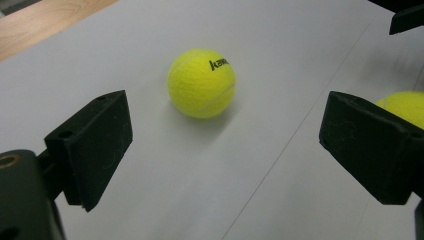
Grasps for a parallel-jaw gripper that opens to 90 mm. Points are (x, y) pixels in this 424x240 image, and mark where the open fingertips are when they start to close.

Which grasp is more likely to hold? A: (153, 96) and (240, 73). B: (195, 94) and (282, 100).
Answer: A

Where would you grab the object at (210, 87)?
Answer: [[156, 83], [244, 93]]

